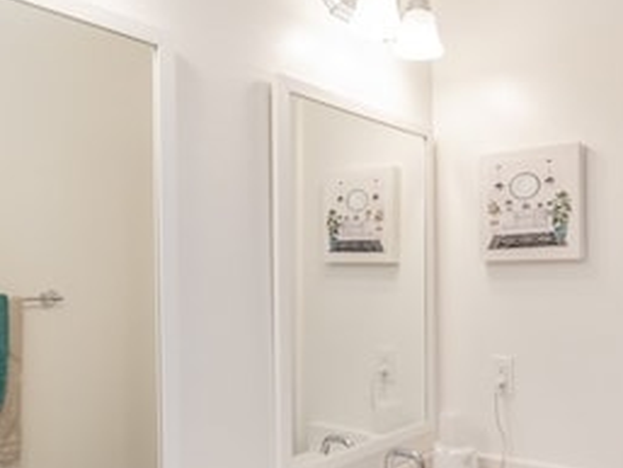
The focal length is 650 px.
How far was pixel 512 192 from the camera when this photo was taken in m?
1.83

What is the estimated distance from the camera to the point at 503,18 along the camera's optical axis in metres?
1.95

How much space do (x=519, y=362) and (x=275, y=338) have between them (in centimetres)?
79

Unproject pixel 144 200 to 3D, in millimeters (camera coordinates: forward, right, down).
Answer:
(1205, -295, -49)

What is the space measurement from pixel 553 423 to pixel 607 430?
0.46ft

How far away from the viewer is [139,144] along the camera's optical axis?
3.98 ft

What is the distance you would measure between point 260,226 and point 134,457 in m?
0.54

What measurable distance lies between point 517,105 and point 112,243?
48.3 inches

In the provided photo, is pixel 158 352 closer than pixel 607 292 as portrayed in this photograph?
Yes

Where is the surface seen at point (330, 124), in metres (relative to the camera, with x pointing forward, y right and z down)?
(1.64, 0.05, -0.25)

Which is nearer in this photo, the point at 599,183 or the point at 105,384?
the point at 105,384

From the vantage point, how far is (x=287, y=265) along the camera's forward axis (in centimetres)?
144

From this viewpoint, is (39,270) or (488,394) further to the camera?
(488,394)

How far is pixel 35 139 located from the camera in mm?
1119

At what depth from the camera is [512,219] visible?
1817 millimetres

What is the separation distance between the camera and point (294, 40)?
1562mm

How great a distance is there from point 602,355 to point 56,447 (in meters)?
1.34

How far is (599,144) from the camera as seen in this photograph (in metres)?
1.74

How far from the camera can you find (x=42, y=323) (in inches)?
42.6

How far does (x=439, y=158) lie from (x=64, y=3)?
3.94ft

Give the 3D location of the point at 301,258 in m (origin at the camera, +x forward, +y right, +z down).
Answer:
(1.51, -0.02, 0.07)
